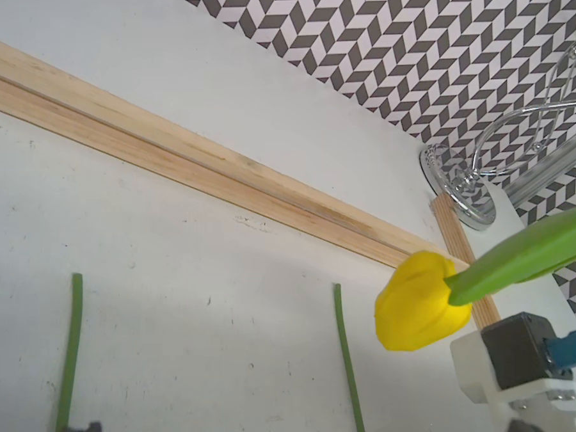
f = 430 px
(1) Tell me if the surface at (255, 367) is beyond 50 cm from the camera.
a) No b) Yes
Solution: a
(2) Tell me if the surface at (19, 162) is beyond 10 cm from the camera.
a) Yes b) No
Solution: a
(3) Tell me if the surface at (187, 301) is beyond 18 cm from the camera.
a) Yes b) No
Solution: a
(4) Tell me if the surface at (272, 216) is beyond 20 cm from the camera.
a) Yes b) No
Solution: a
